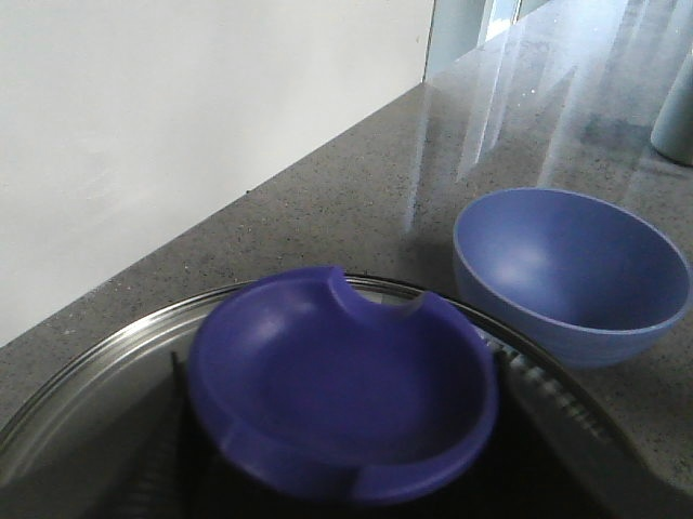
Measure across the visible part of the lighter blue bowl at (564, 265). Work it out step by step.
Physical span: about 14.2 cm
Edge pixels: (468, 206), (666, 331)
Span in pixels = sqrt((666 - 468)^2 + (331 - 206)^2) = 234 px
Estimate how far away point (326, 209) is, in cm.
48.3
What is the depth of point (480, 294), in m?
0.322
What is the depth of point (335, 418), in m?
0.094
